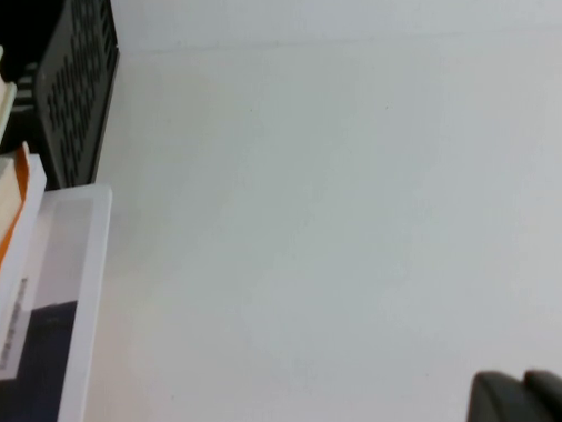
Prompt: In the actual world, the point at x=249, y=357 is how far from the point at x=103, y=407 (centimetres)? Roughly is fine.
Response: 7 cm

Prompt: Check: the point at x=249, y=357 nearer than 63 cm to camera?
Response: yes

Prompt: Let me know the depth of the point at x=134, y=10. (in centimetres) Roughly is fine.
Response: 55 cm

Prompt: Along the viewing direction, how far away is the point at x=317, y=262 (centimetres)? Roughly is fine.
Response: 37 cm

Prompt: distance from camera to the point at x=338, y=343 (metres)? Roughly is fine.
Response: 0.32 m

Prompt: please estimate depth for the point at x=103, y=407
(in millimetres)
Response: 294 mm

